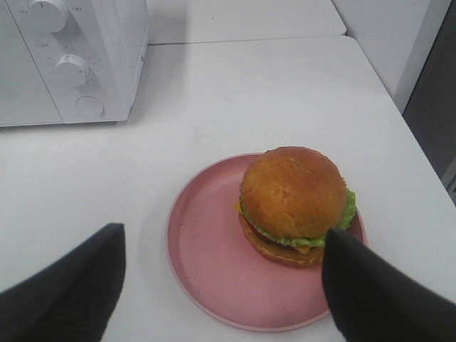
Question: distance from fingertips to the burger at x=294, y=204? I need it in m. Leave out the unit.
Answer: 0.191

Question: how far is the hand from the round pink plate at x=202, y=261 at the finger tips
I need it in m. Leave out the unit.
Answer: 0.252

